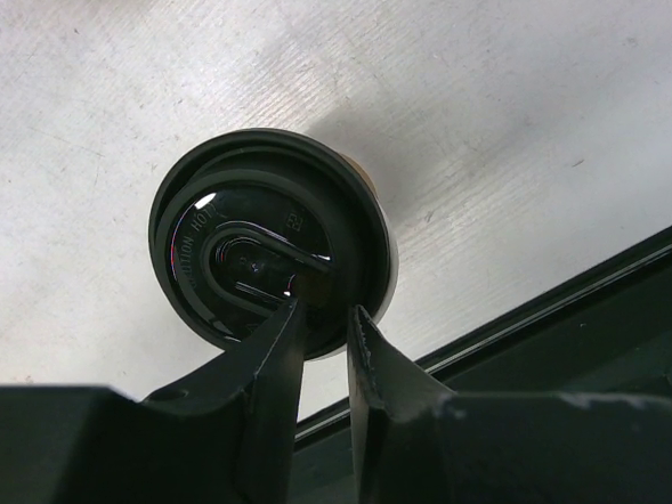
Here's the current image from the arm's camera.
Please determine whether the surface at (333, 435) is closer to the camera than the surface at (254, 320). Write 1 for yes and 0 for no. 0
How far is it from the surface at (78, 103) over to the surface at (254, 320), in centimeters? My estimate is 18.9 cm.
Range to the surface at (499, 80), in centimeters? Roughly 22.0 cm from the viewpoint.
